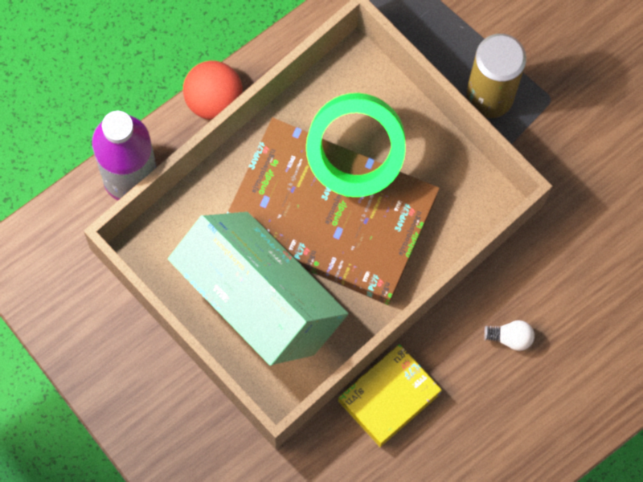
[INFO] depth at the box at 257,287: 7.0 ft
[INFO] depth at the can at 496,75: 7.3 ft
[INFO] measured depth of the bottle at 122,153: 7.1 ft
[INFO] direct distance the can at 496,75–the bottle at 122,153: 1.3 ft
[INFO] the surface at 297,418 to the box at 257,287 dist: 0.5 ft
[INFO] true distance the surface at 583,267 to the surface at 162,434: 1.6 ft
